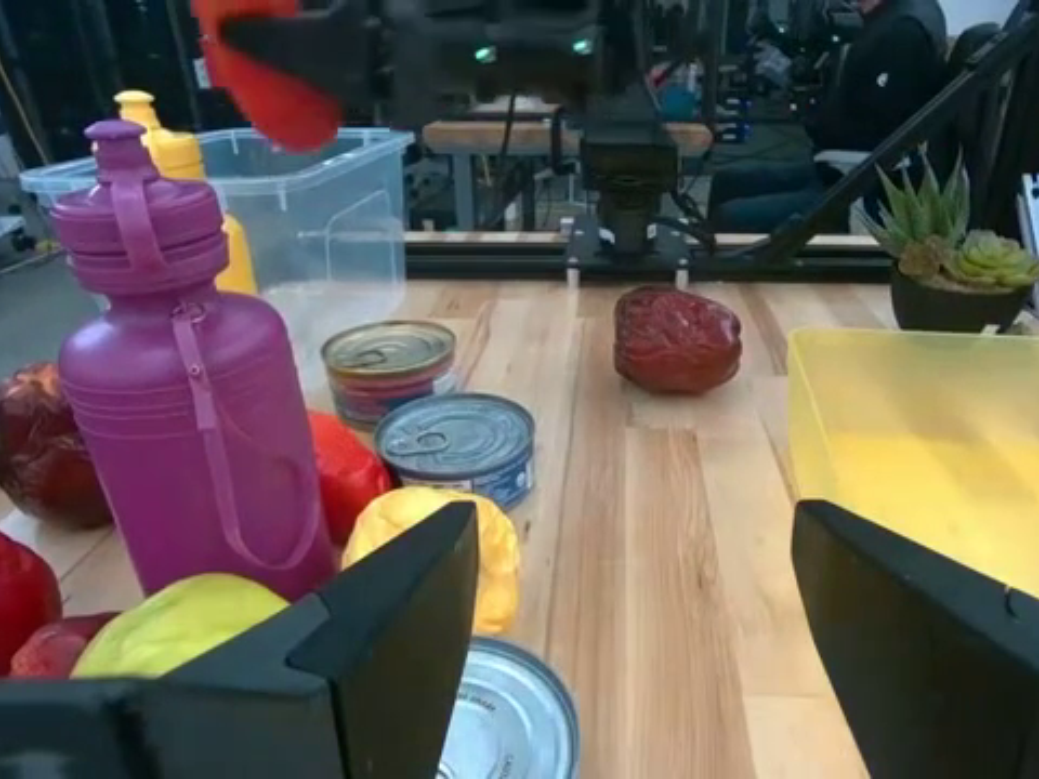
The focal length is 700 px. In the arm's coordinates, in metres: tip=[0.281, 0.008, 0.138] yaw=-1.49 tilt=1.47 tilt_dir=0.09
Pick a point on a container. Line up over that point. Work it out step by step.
Container: at (332, 234)
Going straight down, the gripper lands: below the picture
Error right in the picture ≈ -0.182 m
Error up in the picture ≈ 0.377 m
Picture right, in the arm's axes = (cos(yaw), sin(yaw)) = (cos(-1.49), sin(-1.49)) = (0.081, -0.997)
Picture up, in the arm's axes = (-sin(yaw), cos(yaw)) = (0.997, 0.081)
Move = error right × picture right + error up × picture up = -0.182 × (0.081, -0.997) + 0.377 × (0.997, 0.081) = (0.361, 0.212) m
Target = tip + move = (0.281, 0.008) + (0.361, 0.212) = (0.642, 0.220) m
Length of the move = √(0.361² + 0.212²) = 0.419 m
Lined up to begin with (within 0.02 m)? 0.419 ≥ 0.02, so no
